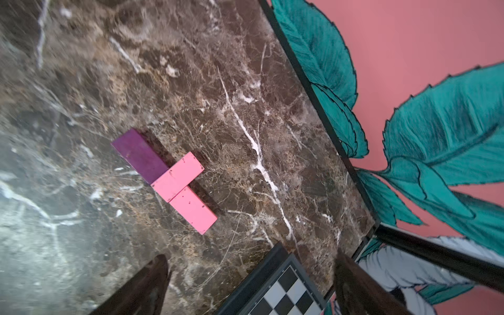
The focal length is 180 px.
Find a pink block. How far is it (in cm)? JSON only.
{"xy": [186, 202], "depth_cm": 23.1}
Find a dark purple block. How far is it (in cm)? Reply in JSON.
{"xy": [130, 145], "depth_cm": 20.4}
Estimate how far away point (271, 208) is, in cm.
29.6
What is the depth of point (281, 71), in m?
0.293
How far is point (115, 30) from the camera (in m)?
0.205
